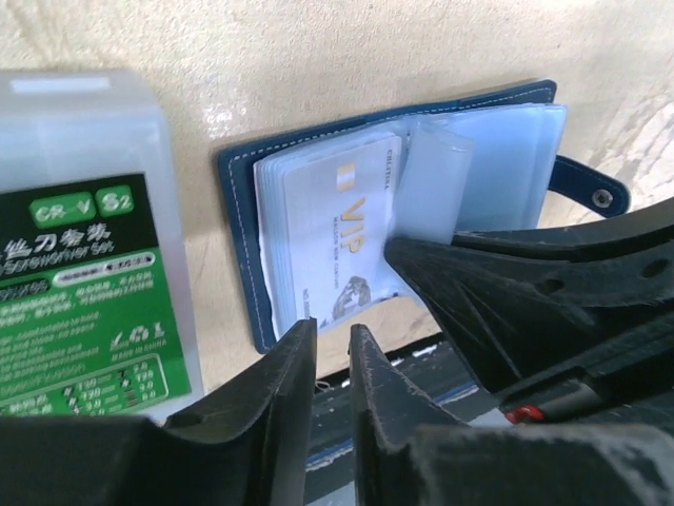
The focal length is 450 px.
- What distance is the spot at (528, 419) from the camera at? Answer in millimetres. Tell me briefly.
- The spot at (528, 419) is at a depth of 171 mm.
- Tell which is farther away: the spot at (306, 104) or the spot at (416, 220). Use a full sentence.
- Comparing how far the spot at (306, 104) and the spot at (416, 220) are from the camera, the farther is the spot at (416, 220).
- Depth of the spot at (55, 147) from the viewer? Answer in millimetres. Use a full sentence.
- Judging by eye, the spot at (55, 147) is 95 mm from the camera.
